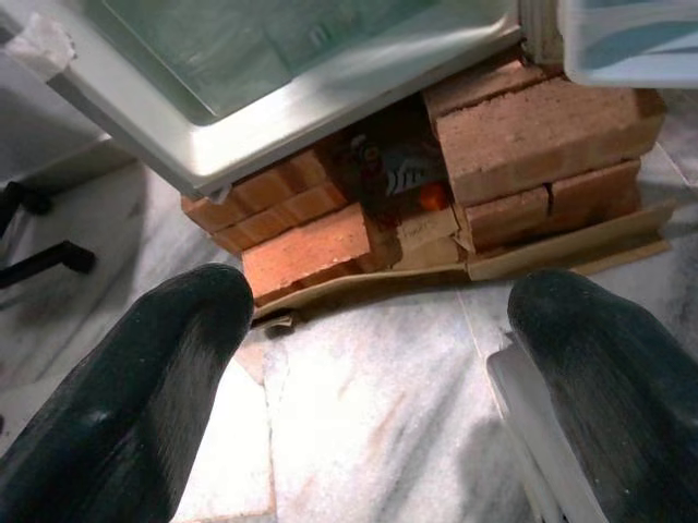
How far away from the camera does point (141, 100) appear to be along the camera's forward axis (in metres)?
0.486

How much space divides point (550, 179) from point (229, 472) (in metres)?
0.572

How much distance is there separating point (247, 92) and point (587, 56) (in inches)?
15.11

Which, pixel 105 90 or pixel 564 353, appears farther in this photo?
pixel 105 90

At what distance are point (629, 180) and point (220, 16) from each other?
1.591 ft

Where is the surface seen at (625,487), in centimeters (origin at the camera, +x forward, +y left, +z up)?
(6.7, -4.2, -3.5)

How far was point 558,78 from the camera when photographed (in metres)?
0.470

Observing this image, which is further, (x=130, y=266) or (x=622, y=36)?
(x=130, y=266)

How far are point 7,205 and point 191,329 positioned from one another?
1.257 m

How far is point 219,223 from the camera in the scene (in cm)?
64.3

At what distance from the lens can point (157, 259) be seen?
0.872 m

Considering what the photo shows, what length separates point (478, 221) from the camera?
52.7 cm

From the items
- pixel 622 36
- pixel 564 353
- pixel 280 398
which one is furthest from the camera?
pixel 280 398

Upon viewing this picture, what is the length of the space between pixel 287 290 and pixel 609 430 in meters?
0.601

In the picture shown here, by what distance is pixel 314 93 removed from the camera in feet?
1.742

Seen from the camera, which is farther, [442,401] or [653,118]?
[442,401]

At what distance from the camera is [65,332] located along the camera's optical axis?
0.890 m

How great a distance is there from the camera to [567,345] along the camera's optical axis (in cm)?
7.8

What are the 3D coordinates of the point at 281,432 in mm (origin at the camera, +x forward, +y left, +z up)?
(623, 98, -241)

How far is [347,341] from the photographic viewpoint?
646 millimetres

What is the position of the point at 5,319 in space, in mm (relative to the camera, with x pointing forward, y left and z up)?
(987, 774, -130)

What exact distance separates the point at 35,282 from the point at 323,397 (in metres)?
0.790

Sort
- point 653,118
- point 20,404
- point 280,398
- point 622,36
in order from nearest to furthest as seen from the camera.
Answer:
point 622,36 → point 653,118 → point 280,398 → point 20,404
